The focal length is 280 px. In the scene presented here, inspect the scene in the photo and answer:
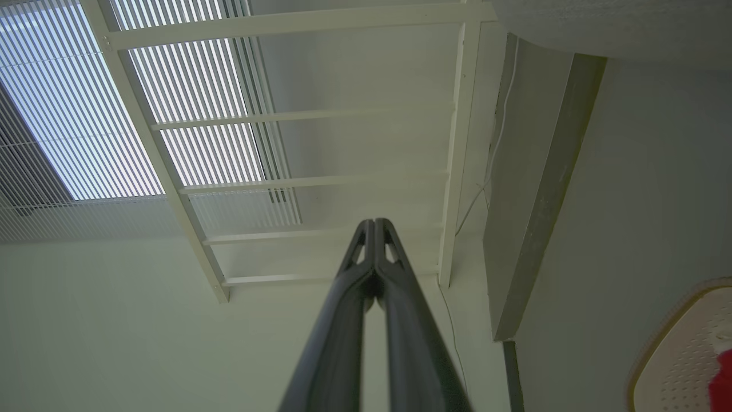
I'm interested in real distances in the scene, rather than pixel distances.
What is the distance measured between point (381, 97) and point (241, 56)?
0.41m

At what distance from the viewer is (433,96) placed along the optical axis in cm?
87.6

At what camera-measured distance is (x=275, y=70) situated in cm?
82.6

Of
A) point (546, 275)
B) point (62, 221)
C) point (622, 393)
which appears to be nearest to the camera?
point (622, 393)

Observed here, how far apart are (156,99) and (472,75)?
2.637 feet

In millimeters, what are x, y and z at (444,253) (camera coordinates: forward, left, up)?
(926, -263, -158)

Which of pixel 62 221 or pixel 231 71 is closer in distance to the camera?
pixel 231 71

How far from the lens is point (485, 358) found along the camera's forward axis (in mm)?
948

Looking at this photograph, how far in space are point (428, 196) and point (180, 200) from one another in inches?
31.93

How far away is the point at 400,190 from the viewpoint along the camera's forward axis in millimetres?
1046

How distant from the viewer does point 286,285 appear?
1.02 metres

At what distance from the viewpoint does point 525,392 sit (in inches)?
35.58

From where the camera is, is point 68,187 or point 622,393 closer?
point 622,393

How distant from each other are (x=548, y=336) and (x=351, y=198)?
0.74 meters

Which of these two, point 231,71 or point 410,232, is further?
point 410,232

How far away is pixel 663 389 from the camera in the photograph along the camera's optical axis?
337 mm

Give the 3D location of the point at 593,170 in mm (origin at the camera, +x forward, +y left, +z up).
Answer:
(568, -473, 73)

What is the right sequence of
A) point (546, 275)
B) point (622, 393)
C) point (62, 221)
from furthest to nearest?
point (62, 221), point (546, 275), point (622, 393)

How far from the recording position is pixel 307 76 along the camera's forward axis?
0.84 metres

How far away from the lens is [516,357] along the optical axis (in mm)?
947

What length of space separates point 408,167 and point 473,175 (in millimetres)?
223

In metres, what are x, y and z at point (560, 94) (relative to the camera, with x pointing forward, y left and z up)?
(0.549, -0.390, 0.221)

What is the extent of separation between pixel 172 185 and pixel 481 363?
1123 millimetres
